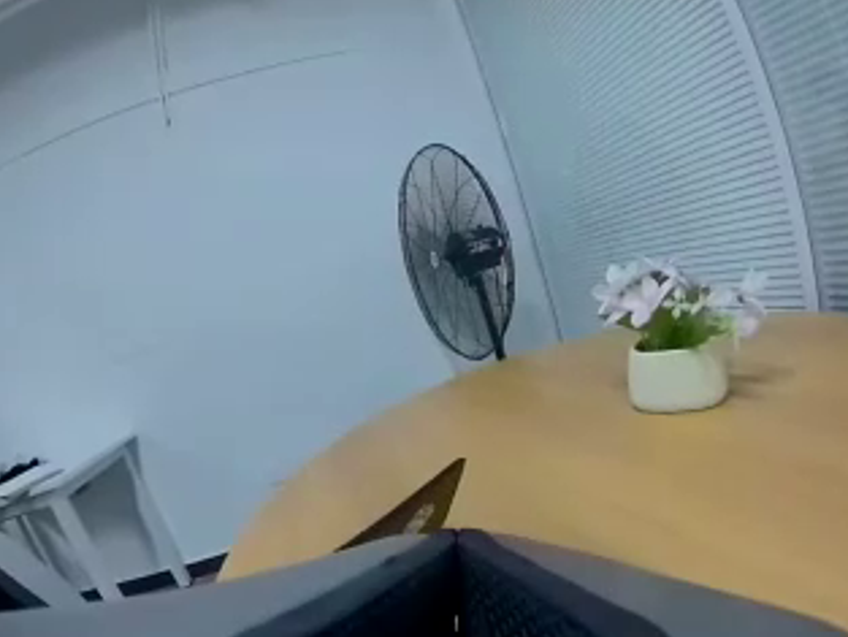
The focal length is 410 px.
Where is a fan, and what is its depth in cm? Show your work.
Pixel: (453, 223)
Endpoints: (406, 260), (511, 245)
Size in pixels = √((511 − 406)² + (260 − 245)²) = 106 px
Physical size ≈ 39.0 cm
Depth = focal length × physical size ÷ size in pixels = 410 × 39.0 ÷ 106 = 150.8 cm
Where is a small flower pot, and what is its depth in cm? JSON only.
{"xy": [670, 383], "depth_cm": 45.7}
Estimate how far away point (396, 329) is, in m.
1.791
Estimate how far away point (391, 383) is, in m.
1.798
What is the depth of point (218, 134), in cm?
155.5
